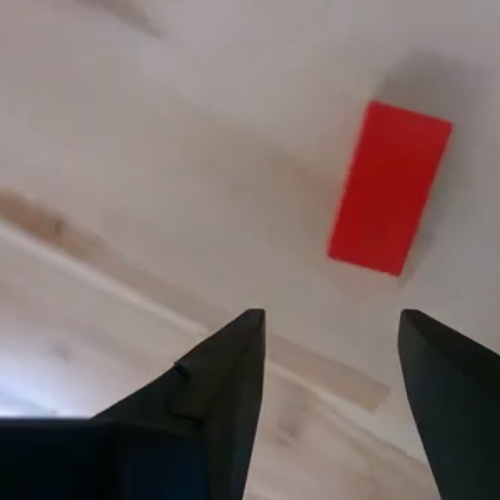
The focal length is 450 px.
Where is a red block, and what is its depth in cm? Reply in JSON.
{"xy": [402, 140], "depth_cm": 15.6}
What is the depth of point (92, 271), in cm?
20.2
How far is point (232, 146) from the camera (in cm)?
17.9
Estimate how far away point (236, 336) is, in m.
0.087
